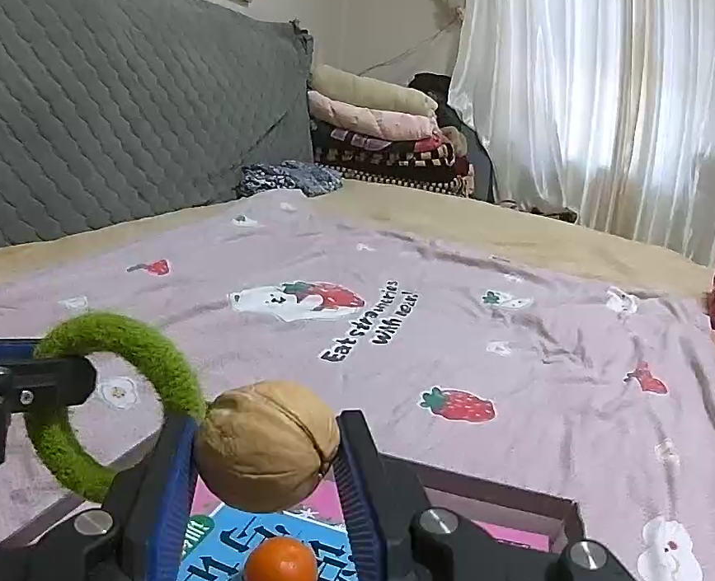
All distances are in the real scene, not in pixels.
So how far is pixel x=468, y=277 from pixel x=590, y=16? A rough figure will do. 230 cm
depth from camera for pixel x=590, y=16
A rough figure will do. 224 cm
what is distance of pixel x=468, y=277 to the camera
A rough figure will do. 84 cm
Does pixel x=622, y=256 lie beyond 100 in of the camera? no
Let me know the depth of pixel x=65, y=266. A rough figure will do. 65 cm
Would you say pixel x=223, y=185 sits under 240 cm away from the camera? yes
